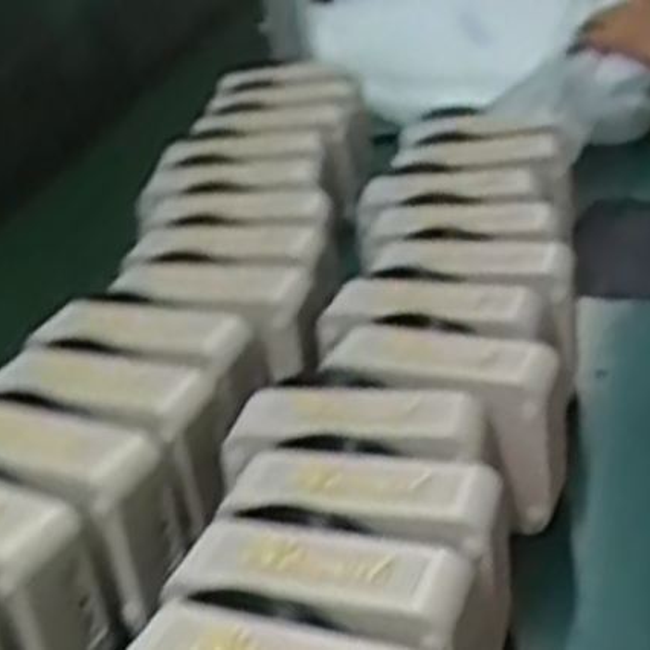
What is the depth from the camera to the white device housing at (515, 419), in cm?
65.0
